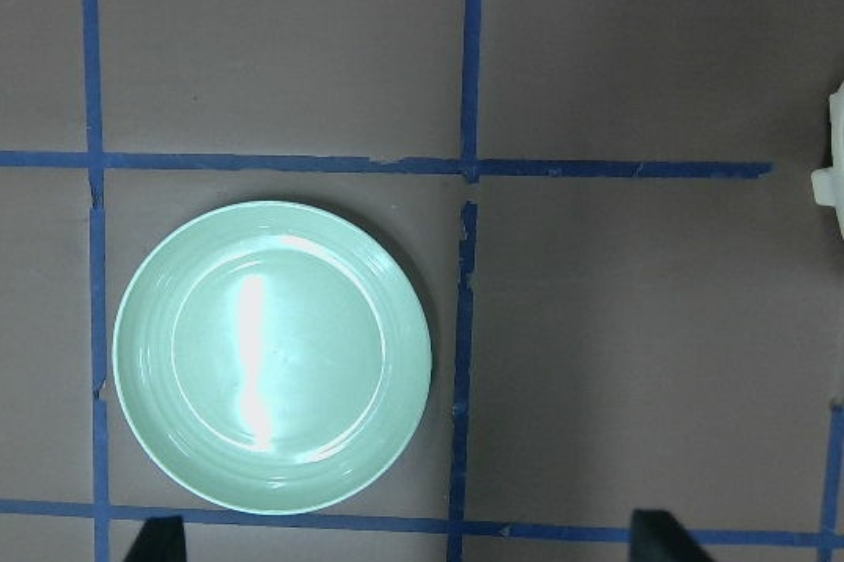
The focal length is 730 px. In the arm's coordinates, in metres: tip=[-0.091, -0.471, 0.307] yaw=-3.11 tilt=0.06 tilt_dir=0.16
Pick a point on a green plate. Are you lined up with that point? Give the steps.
Green plate: pixel (269, 353)
Going straight down, the gripper lands at: (393, 304)
Error right in the picture ≈ -0.081 m
Error up in the picture ≈ -0.034 m
Picture right, in the arm's axes = (cos(yaw), sin(yaw)) = (cos(-3.11), sin(-3.11)) = (-1.000, -0.032)
Picture up, in the arm's axes = (-sin(yaw), cos(yaw)) = (0.032, -1.000)
Move = error right × picture right + error up × picture up = -0.081 × (-1.000, -0.032) + (-0.034) × (0.032, -1.000) = (0.080, 0.037) m
New position = tip + move = (-0.091, -0.471) + (0.080, 0.037) = (-0.011, -0.434) m
Distance to move = √(0.080² + 0.037²) = 0.088 m
Lined up (within 0.02 m)? 0.088 ≥ 0.02, so no
